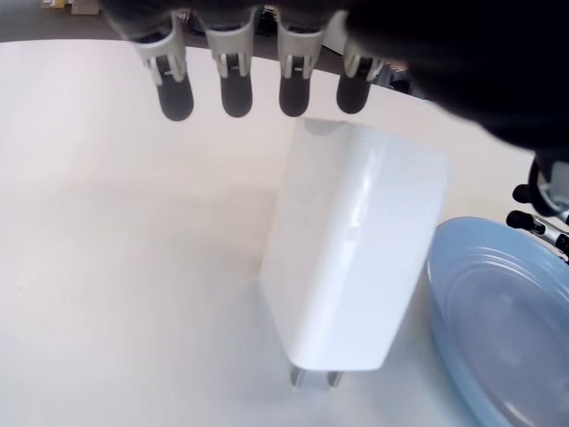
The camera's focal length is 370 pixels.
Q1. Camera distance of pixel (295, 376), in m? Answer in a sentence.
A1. The estimated depth of pixel (295, 376) from the camera is 0.113 meters.

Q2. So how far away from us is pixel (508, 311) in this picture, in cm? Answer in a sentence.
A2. Pixel (508, 311) sits 17.1 centimeters from the camera.

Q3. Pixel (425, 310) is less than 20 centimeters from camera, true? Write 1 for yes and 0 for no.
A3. 1

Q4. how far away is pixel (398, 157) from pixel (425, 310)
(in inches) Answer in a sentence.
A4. Pixel (425, 310) and pixel (398, 157) are 4.1 inches apart.

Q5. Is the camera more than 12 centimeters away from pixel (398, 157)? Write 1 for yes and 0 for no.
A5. 0

